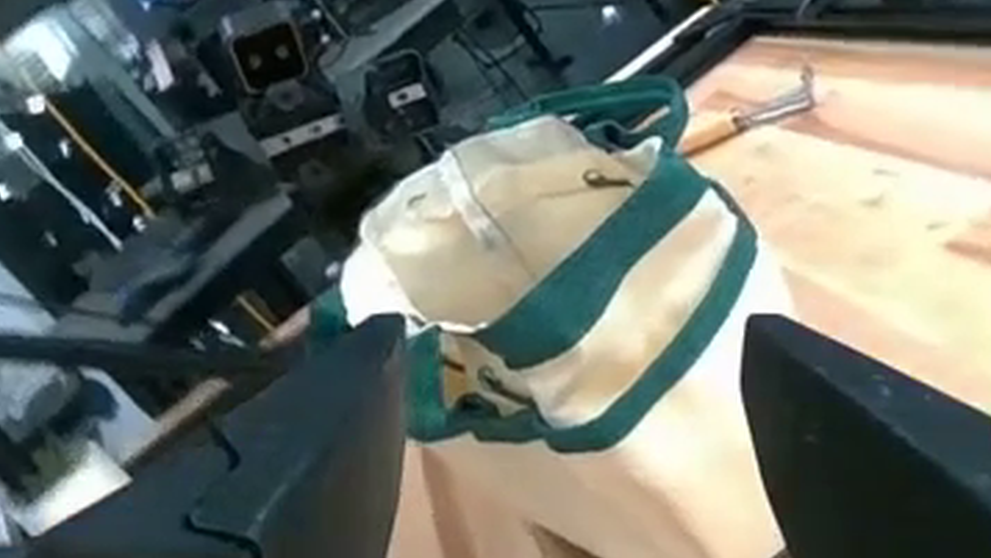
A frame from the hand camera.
How far does the TCP still need to travel forward to reach the level of the bag at 556,345, in metres? Answer: Roughly 0.136 metres
